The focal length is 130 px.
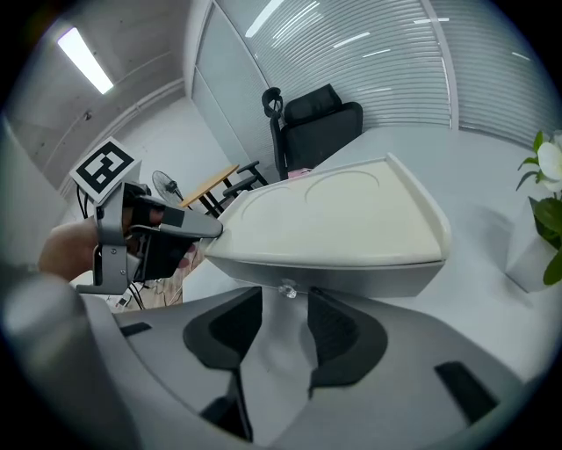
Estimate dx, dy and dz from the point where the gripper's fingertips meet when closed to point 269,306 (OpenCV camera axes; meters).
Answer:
(-0.009, 0.046, 0.037)

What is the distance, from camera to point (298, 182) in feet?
0.62

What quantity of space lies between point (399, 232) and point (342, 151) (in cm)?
45.3

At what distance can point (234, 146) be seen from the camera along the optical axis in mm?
1981

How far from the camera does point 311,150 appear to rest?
70.5 centimetres

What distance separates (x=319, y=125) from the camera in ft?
2.08

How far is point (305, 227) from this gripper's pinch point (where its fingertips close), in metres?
0.06

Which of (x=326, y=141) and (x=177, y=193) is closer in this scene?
(x=326, y=141)

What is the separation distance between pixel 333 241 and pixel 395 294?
3.04 inches

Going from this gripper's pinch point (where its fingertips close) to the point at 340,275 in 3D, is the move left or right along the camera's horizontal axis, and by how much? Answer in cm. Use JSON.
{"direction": "right", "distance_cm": 4.8}

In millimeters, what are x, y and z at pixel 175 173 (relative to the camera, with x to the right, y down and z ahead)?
(-2249, -1048, 2241)

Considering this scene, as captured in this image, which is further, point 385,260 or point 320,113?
point 320,113

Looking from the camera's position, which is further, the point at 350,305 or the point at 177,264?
the point at 177,264

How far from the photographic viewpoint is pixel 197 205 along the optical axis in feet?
9.04

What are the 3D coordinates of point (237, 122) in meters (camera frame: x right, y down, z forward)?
(-0.582, -1.303, 1.425)

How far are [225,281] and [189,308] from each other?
159mm

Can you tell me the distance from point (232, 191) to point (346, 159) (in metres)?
0.65

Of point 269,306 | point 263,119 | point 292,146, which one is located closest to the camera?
point 269,306

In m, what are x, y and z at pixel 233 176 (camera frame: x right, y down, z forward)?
(-1.076, -1.031, 2.703)

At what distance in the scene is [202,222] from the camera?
14.5 centimetres

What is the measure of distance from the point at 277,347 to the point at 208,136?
10.998 feet

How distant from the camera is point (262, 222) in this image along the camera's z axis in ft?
0.49

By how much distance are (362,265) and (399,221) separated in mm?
42

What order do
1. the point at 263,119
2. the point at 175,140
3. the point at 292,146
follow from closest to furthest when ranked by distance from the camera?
the point at 292,146
the point at 263,119
the point at 175,140

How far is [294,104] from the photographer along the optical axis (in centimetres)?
64.7

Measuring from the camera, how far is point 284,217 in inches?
5.53

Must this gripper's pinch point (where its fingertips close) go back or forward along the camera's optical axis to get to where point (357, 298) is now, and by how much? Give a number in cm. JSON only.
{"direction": "back", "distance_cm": 3.0}
